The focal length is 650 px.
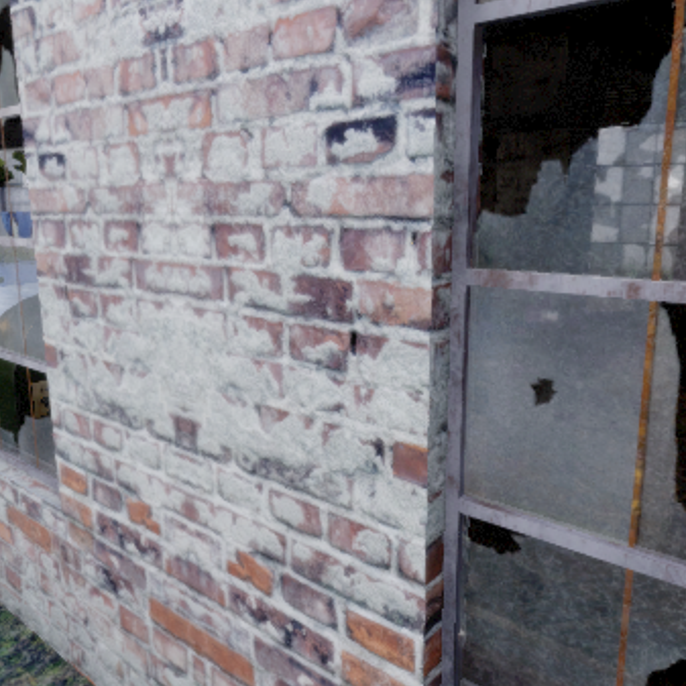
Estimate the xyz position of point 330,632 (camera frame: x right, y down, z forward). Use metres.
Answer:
(-0.05, 1.13, 2.57)

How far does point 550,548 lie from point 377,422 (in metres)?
3.81

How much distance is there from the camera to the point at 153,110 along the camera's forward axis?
2.70 metres

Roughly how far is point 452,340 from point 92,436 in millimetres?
2265

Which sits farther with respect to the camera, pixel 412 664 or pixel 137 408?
pixel 137 408

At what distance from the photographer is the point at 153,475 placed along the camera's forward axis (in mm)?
3189

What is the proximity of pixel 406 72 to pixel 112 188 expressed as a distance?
5.41 ft

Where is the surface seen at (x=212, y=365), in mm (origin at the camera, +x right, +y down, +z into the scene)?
(-555, 95, 2747)

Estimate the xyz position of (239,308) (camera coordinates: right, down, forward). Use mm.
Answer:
(-415, -138, 2577)

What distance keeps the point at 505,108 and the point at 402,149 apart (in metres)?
3.11

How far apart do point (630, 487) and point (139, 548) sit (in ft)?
16.5

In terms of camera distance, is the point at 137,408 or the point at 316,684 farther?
the point at 137,408

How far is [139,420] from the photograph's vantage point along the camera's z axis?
319cm

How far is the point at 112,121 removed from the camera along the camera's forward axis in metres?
2.90

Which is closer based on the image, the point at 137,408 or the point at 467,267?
the point at 467,267

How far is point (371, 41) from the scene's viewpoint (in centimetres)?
198

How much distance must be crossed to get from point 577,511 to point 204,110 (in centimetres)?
507

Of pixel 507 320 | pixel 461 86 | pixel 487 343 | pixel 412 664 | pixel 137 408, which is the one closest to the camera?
pixel 461 86

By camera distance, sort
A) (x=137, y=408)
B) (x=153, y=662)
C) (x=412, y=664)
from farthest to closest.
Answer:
1. (x=153, y=662)
2. (x=137, y=408)
3. (x=412, y=664)

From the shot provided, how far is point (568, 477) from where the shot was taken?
18.1 ft

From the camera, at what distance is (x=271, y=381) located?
2533mm

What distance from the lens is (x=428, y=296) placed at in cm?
202

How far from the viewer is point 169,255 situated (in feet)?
9.19
